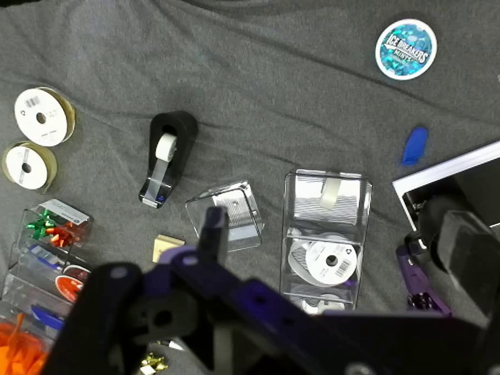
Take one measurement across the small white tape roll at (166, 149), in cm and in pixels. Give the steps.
Physical size ≈ 4.3 cm
Edges: (162, 160), (170, 134)
Apparent size = √((170 − 162)² + (160 − 134)²) = 27 px
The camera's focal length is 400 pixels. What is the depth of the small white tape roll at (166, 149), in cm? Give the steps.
Depth = focal length × physical size / apparent size = 400 × 4.3 / 27 = 63.7 cm
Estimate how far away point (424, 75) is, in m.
0.57
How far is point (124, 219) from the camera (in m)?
0.76
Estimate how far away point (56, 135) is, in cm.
69.5
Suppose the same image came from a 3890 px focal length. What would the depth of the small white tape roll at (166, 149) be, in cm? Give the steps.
Depth = focal length × physical size / apparent size = 3890 × 4.3 / 27 = 619.5 cm
